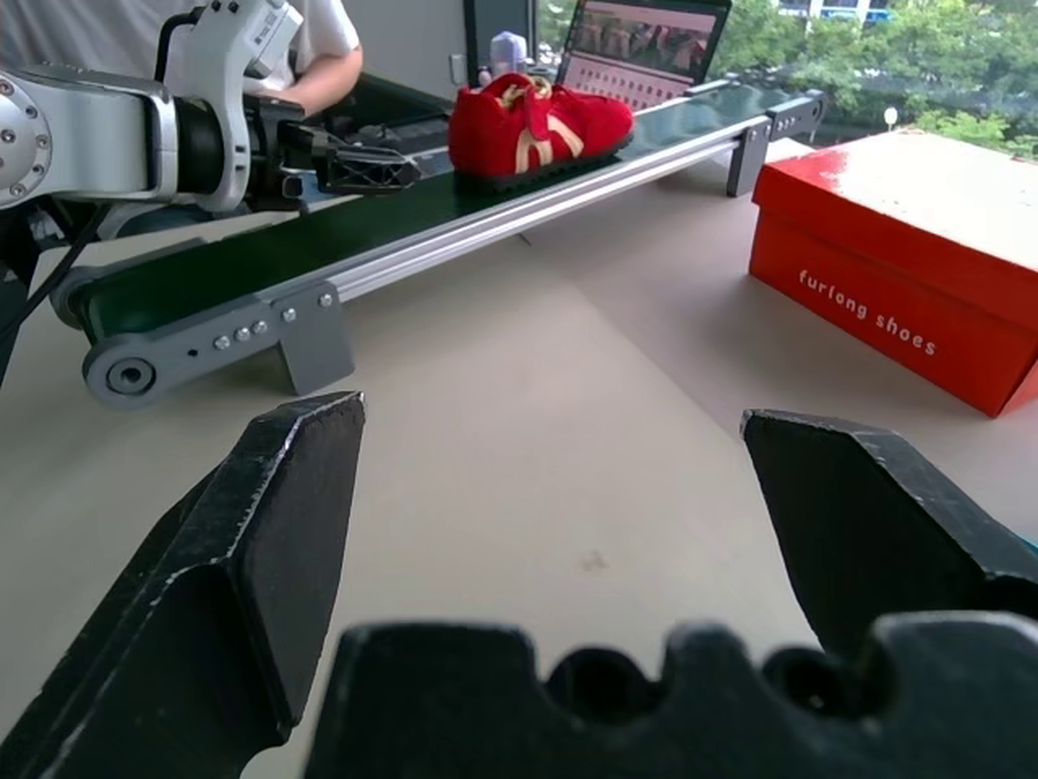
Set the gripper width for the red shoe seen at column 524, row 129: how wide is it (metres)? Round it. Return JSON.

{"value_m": 0.07}

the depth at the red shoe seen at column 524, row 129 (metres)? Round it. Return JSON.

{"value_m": 0.43}

